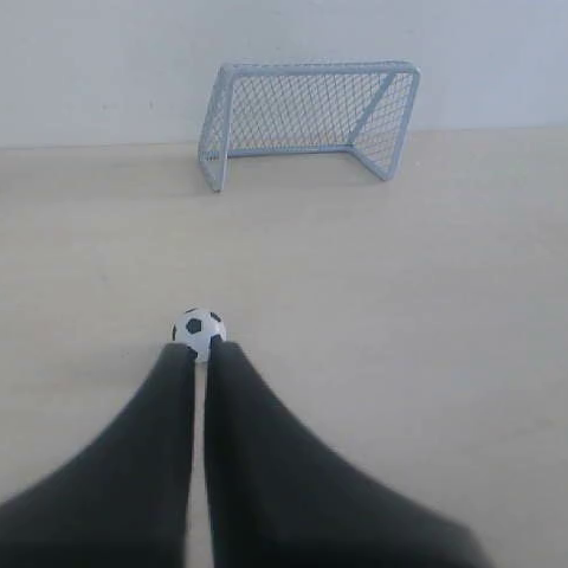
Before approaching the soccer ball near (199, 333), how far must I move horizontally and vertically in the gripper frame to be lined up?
Shift 0.4 cm to the left and 10.1 cm down.
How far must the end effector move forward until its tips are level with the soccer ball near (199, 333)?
Estimated 22.5 cm.
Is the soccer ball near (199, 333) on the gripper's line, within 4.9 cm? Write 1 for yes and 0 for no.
0
